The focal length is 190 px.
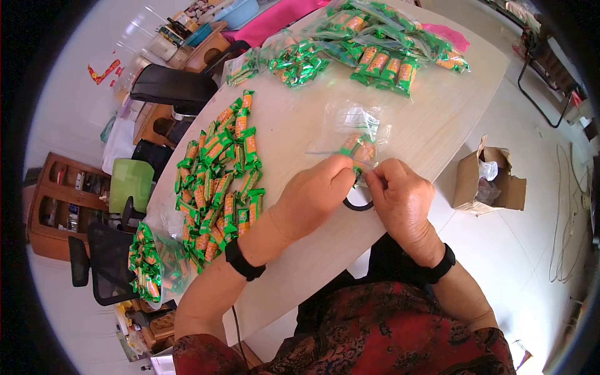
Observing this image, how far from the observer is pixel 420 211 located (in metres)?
0.210

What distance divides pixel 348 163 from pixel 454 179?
0.914 metres

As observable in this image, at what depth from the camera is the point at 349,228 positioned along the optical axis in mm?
285

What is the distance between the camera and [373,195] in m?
0.242

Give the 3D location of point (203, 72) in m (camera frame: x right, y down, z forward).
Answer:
(-0.654, -0.746, 0.810)

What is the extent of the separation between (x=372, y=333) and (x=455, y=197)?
87.4 centimetres

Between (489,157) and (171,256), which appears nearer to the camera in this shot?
(171,256)

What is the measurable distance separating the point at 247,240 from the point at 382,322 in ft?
0.737

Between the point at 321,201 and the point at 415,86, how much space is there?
280mm

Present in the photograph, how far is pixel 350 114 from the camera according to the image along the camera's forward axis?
270mm

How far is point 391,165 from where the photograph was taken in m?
0.212

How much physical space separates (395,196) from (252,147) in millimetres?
276

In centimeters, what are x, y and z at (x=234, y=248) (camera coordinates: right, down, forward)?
(-10.5, 6.6, 23.2)

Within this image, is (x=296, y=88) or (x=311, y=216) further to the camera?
(x=296, y=88)

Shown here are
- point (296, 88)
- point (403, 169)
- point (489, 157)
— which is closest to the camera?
point (403, 169)

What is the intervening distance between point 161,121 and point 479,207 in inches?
67.23

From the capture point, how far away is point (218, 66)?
898 mm

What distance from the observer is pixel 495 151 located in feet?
1.711

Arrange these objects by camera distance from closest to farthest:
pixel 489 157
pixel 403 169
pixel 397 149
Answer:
pixel 403 169 → pixel 397 149 → pixel 489 157

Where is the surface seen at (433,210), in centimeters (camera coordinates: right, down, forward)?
(61.1, 6.1, 84.9)

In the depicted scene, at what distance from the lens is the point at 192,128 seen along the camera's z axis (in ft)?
1.565

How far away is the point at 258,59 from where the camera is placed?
39.9 cm
